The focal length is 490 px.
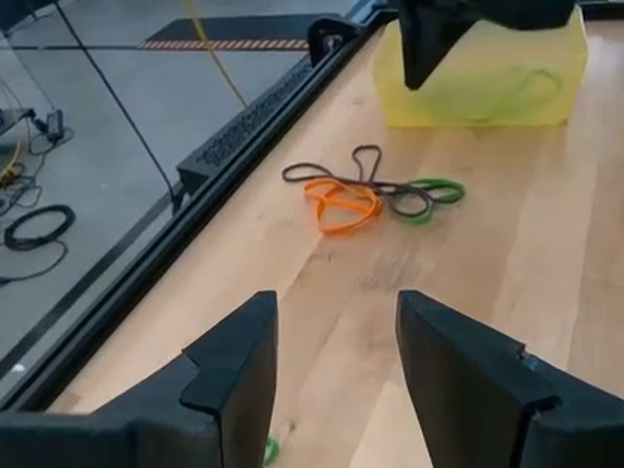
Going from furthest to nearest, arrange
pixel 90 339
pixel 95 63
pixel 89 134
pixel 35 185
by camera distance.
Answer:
pixel 95 63, pixel 89 134, pixel 35 185, pixel 90 339

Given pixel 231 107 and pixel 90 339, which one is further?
pixel 231 107

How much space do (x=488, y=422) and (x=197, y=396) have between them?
1.58 inches

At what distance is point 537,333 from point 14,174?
2754 mm

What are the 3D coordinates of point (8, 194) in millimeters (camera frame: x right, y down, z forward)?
(-1499, -196, 2328)

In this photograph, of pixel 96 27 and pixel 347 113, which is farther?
pixel 96 27

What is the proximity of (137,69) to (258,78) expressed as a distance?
3.396 feet

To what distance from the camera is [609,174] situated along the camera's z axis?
1.285 feet

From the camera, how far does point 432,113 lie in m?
0.477

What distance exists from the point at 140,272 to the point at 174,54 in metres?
3.189

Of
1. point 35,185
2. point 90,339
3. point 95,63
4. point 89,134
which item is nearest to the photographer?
point 90,339

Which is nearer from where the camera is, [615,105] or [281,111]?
[615,105]

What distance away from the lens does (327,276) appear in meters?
0.370

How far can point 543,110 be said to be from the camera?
0.443 meters

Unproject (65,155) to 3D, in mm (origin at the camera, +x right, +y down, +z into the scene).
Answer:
(-1302, -415, 2505)

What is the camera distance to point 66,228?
200.5cm

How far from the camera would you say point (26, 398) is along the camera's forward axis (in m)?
0.319

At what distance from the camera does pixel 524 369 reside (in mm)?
69

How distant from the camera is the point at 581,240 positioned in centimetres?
34.9

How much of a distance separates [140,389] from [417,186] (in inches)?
15.11

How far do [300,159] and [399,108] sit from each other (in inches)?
4.35

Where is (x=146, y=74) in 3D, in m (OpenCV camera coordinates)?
(-1.062, -1.021, 3.063)

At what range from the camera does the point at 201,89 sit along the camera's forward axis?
274.0 cm
